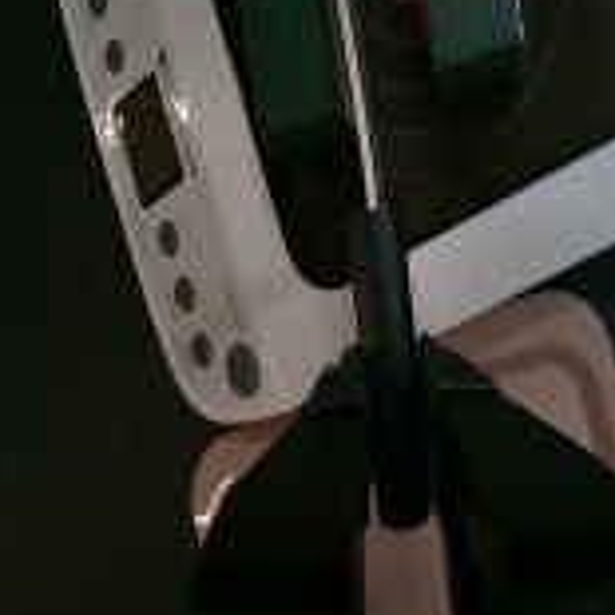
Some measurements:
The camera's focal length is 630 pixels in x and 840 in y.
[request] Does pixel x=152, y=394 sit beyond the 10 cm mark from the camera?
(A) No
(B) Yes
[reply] (B) Yes
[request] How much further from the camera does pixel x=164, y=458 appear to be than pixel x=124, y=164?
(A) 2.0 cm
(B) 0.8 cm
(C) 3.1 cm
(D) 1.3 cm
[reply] (C) 3.1 cm
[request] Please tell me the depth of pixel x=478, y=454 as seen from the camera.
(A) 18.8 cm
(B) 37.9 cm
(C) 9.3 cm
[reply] (C) 9.3 cm
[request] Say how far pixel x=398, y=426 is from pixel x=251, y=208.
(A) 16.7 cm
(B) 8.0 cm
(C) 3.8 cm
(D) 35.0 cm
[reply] (B) 8.0 cm
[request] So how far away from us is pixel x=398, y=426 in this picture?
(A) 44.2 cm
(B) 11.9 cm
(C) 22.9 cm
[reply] (B) 11.9 cm
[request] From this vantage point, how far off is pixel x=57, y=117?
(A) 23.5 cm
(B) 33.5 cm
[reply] (A) 23.5 cm
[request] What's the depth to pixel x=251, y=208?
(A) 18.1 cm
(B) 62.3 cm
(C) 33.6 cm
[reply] (A) 18.1 cm
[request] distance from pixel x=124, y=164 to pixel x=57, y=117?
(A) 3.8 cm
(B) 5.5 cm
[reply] (B) 5.5 cm
